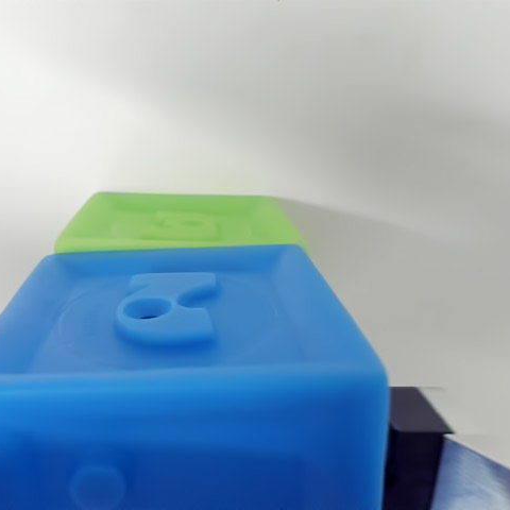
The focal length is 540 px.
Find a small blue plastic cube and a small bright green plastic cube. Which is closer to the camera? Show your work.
Small blue plastic cube: at (125, 429), depth ≈ 7.2 cm
Small bright green plastic cube: at (114, 220), depth ≈ 13.9 cm
Comparison: 7.2 < 13.9
Answer: small blue plastic cube
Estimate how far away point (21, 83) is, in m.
0.156
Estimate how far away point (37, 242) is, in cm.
16.9
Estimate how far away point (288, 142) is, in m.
0.159
